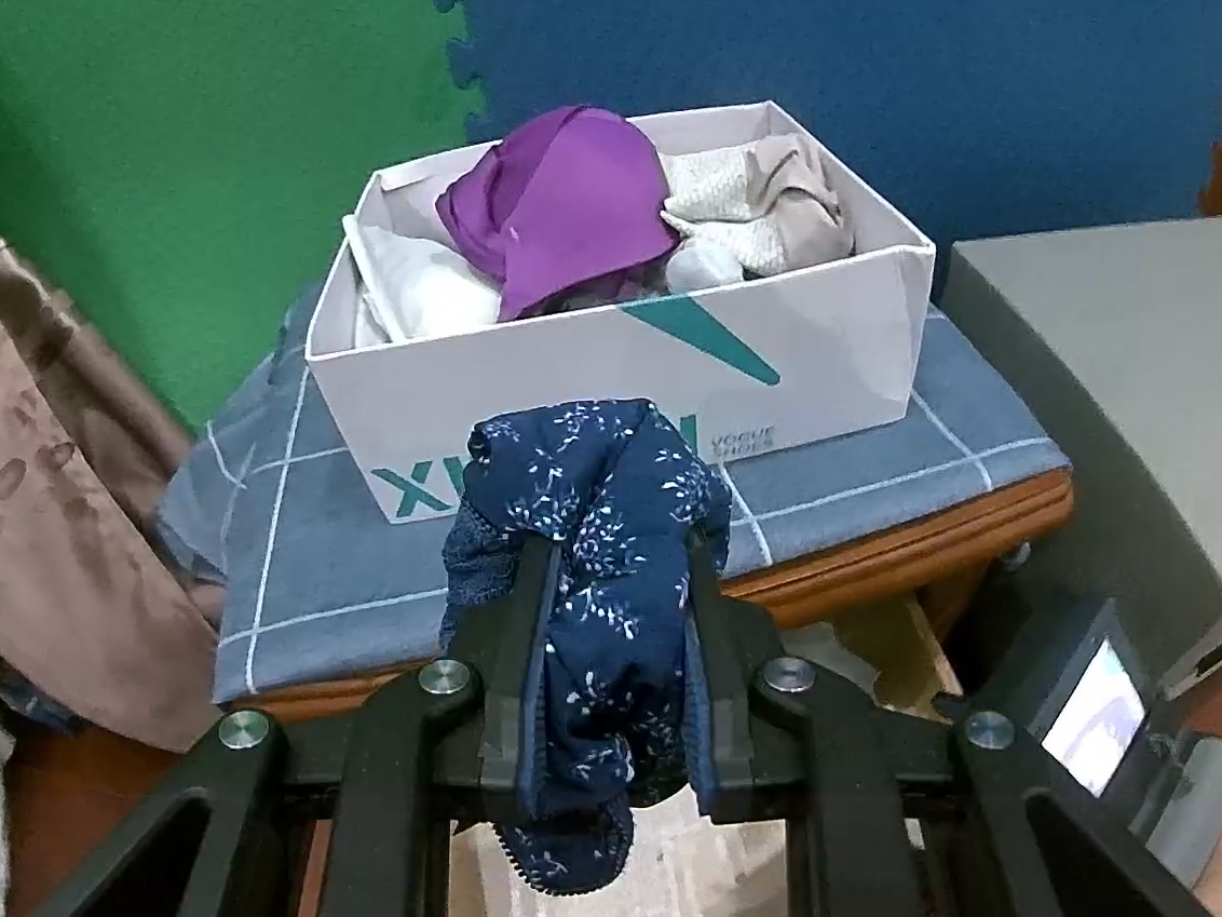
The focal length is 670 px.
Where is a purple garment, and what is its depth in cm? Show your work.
Pixel: (559, 207)
Edge pixels: (456, 248), (657, 161)
Size in the image = √((657 − 456)² + (248 − 161)²) = 219 px
Real size ≈ 12.9 cm
Distance = focal length × real size ÷ size in the image = 670 × 12.9 ÷ 219 = 39.5 cm
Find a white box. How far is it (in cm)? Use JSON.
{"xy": [812, 353], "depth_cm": 30.2}
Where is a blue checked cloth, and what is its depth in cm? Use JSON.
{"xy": [331, 592], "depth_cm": 29.7}
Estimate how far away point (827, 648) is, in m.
0.439
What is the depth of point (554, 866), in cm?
9.4
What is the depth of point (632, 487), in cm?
11.3
